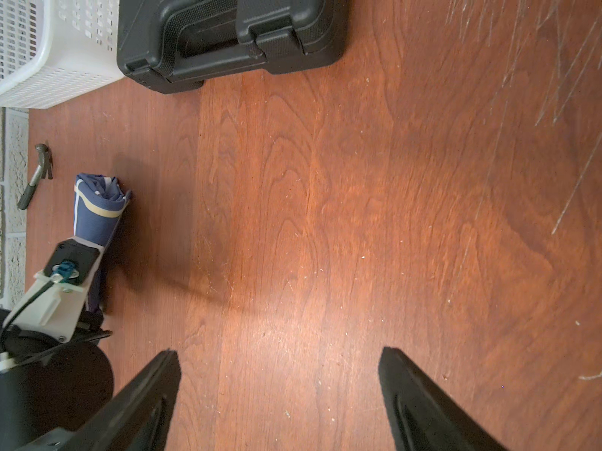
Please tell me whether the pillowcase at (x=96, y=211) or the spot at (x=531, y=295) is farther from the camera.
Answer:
The pillowcase at (x=96, y=211)
